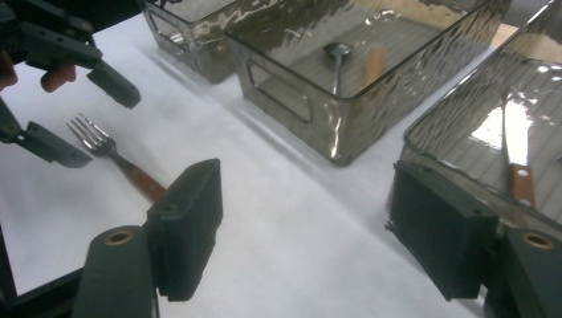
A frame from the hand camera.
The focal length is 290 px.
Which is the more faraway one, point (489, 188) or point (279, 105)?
point (279, 105)
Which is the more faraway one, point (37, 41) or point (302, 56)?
point (302, 56)
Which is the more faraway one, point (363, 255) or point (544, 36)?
point (544, 36)
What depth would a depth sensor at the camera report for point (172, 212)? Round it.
7 cm
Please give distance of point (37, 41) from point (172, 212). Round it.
22 cm
